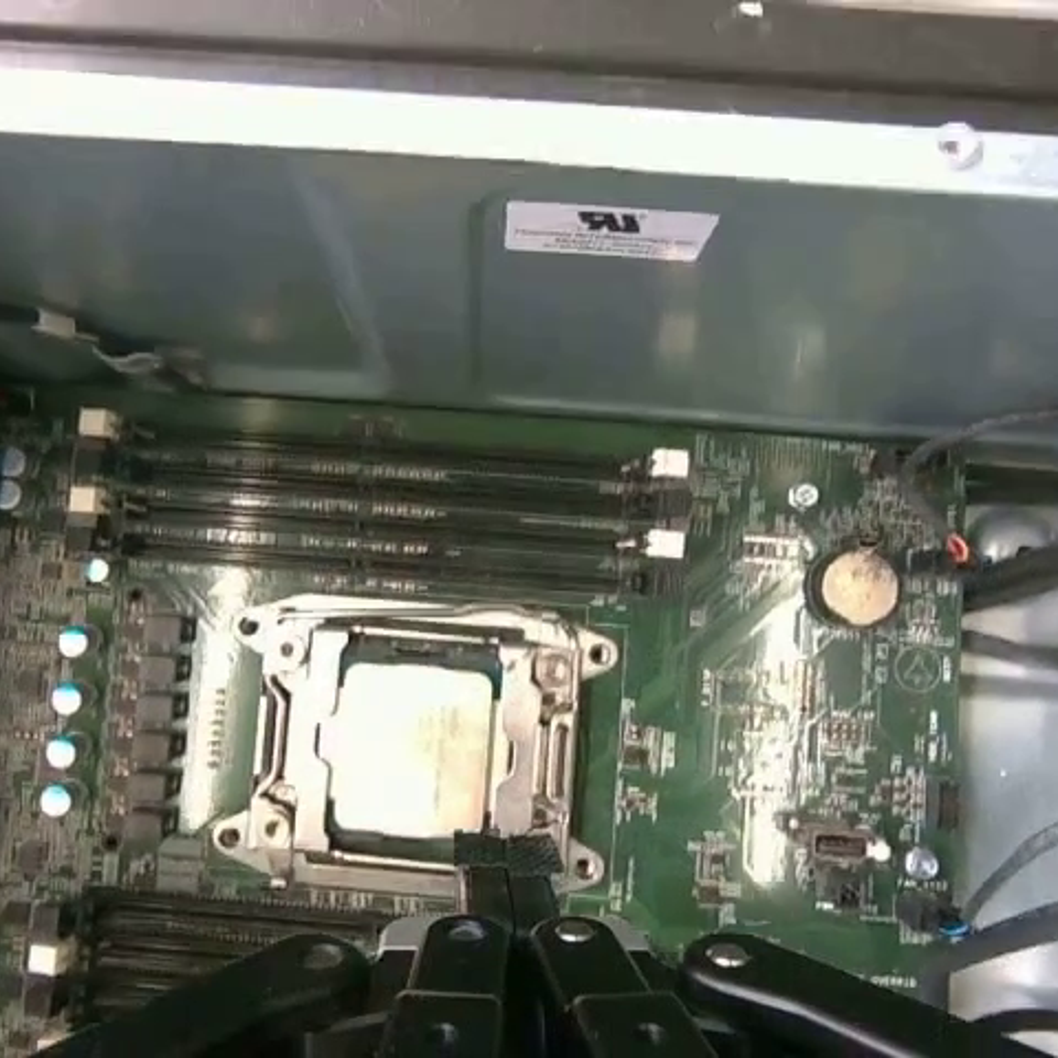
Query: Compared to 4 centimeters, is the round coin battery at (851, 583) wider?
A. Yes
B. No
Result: B
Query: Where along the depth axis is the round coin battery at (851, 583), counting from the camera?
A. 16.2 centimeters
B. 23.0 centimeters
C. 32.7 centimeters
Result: B
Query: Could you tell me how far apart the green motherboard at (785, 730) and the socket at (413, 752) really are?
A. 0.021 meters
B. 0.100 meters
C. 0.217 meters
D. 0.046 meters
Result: B
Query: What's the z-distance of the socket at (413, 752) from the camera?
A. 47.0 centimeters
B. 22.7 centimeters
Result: B
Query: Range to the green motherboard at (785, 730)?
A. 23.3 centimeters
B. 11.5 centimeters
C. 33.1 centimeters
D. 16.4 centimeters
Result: A
